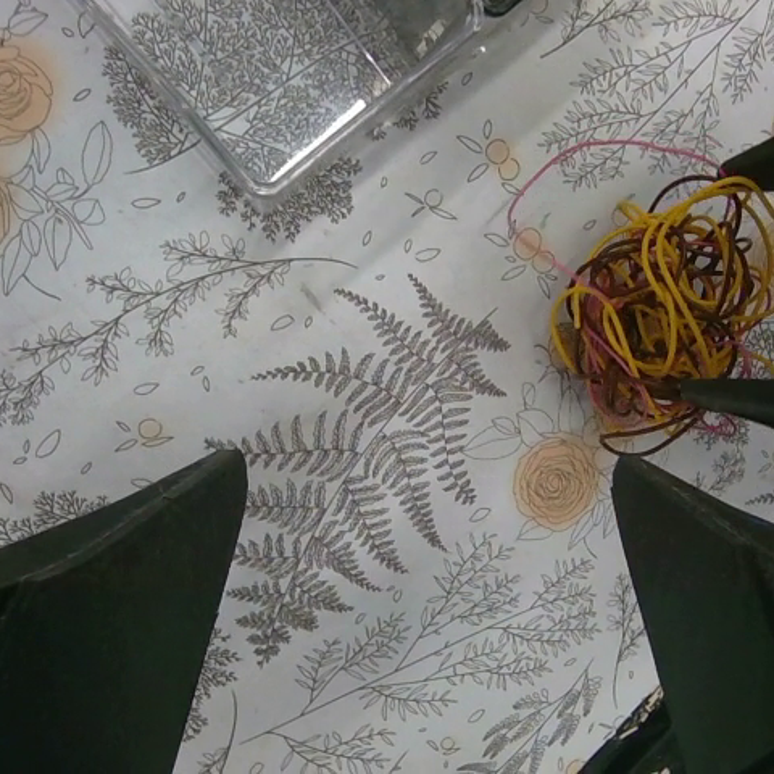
Lateral offset, tool tip to the flowery cloth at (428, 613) in centimetres?
left 0.2

How far does the arm still need to advance before the fingertips are even with the flowery cloth in centimetres?
1.4

